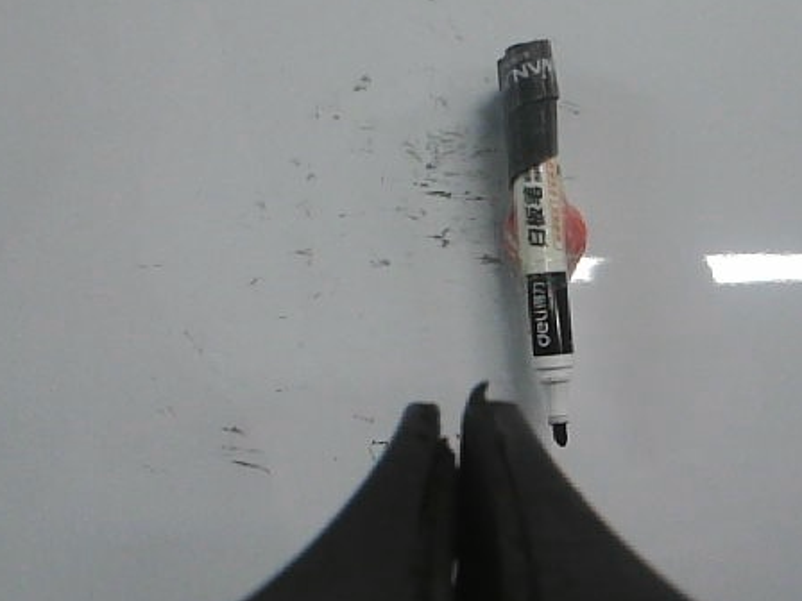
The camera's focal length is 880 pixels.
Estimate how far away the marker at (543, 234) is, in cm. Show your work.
Actual size ≈ 13.9 cm
Edges: (527, 43), (562, 444)
Size in the image = √((562 - 527)² + (444 - 43)²) = 403 px
Distance from the camera = focal length · actual size / size in the image = 880 · 13.9 / 403 = 30.4 cm
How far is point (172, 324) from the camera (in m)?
0.321
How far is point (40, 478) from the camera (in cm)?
31.8
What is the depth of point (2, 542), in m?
0.317
